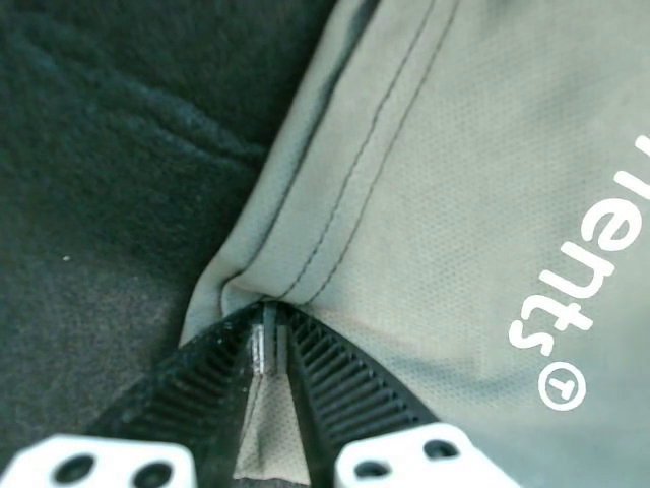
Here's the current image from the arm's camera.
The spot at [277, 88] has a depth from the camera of 0.126 metres.
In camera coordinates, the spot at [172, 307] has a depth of 0.140 metres.
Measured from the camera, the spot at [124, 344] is 0.142 metres away.
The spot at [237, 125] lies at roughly 0.128 metres from the camera.
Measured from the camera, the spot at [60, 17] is 0.123 metres away.
